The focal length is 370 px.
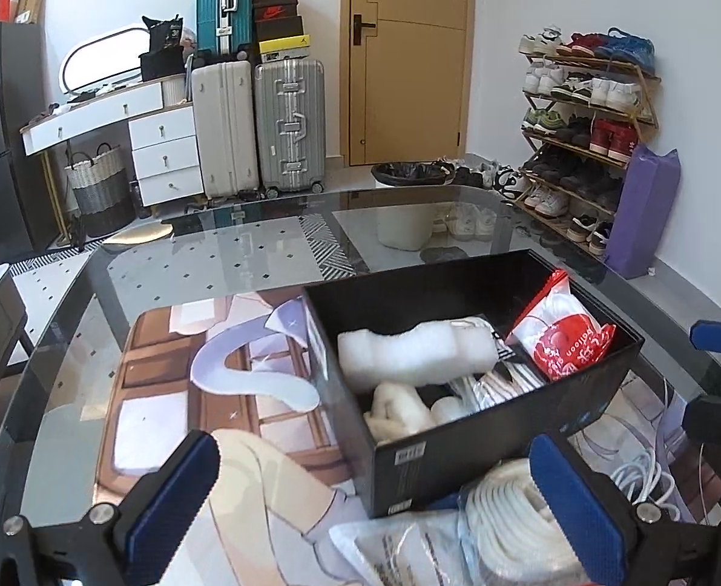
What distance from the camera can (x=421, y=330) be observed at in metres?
0.178

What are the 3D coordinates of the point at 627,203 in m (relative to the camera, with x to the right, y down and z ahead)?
(0.909, -0.331, 1.015)

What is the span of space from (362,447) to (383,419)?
1.91 inches

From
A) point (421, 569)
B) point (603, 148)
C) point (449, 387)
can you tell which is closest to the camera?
point (421, 569)

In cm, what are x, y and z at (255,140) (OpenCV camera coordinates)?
(-47.1, -68.6, 152.3)

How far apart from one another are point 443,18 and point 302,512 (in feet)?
7.952

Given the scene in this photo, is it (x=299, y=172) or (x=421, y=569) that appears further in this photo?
(x=299, y=172)

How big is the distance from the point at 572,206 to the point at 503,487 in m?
1.639

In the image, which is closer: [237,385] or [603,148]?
[237,385]

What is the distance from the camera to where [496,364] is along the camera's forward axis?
0.653 ft

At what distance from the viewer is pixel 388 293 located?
0.212m

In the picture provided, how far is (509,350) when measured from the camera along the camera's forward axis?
20.6cm

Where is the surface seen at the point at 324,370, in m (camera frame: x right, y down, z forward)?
(-0.017, 0.036, 0.170)

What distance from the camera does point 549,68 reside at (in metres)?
1.191

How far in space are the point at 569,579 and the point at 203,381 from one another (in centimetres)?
23.4

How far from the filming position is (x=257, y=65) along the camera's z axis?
140.0cm

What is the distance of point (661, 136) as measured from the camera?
969 mm

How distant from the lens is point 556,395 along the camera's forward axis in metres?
0.139

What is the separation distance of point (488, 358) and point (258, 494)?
0.136m

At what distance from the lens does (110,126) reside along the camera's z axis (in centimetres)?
145.0

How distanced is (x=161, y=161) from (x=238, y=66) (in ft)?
1.751

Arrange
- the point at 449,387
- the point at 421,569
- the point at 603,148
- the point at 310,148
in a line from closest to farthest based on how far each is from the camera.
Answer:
the point at 421,569
the point at 449,387
the point at 603,148
the point at 310,148

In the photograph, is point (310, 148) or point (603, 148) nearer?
point (603, 148)
